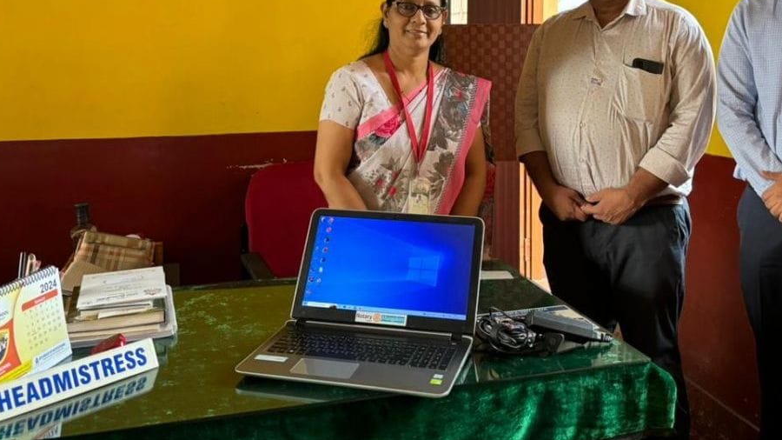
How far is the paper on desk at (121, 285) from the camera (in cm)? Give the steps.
Edge pixels: (77, 297), (168, 286)
Real size ~ 17.3 cm
Apparent size = sqrt((168 - 77)**2 + (297 - 286)**2) = 92 px
Focal length ~ 760 px
Distance from the camera = focal length * real size / apparent size = 760 * 17.3 / 92 = 142.9 cm
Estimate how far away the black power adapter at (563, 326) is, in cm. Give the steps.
Edge pixels: (529, 311), (612, 336)
Real size ~ 15.4 cm
Apparent size = sqrt((612 - 529)**2 + (336 - 311)**2) = 87 px
Distance from the camera = focal length * real size / apparent size = 760 * 15.4 / 87 = 134.5 cm
